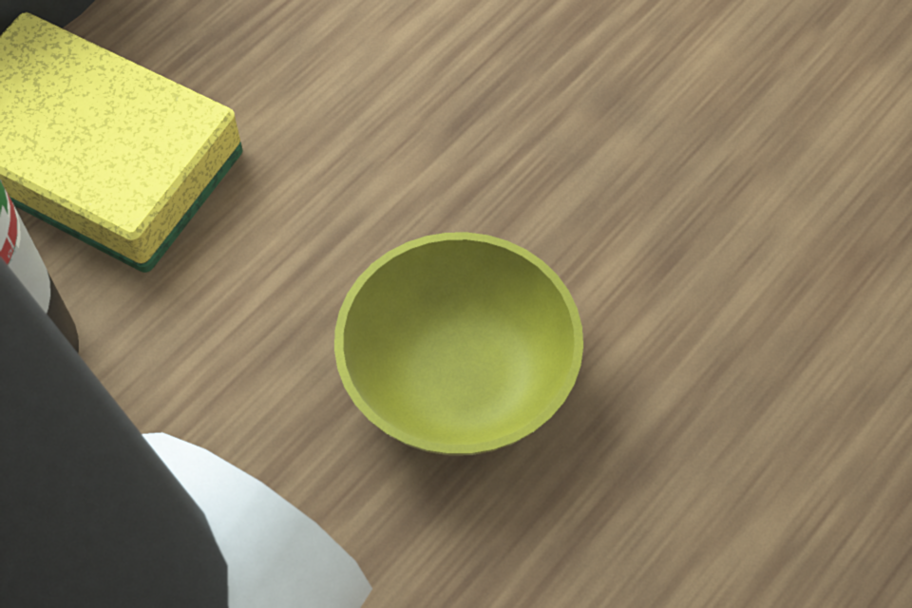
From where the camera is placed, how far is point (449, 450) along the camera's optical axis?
45.3cm

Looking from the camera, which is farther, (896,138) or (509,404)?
(896,138)

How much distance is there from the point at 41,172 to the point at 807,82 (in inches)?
11.74

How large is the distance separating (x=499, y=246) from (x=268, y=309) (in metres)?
0.09

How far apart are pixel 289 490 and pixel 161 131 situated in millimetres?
143

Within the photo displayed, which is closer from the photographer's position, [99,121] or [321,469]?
[321,469]

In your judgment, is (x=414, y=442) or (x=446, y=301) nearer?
(x=414, y=442)

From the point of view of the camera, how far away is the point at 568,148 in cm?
54.3

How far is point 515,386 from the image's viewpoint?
489 millimetres

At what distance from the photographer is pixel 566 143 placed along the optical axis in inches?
21.42

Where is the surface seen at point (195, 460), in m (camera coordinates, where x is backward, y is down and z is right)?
(-0.300, 0.034, -0.056)

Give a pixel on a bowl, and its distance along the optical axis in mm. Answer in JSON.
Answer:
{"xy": [458, 343], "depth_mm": 498}

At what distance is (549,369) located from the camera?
484 mm

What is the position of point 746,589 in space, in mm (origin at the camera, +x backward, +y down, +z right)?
(-458, 94, 95)

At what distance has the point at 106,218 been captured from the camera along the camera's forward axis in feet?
1.63

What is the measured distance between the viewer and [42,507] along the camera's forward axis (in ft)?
0.75

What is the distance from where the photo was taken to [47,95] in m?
0.52

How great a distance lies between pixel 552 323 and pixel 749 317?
0.246 feet
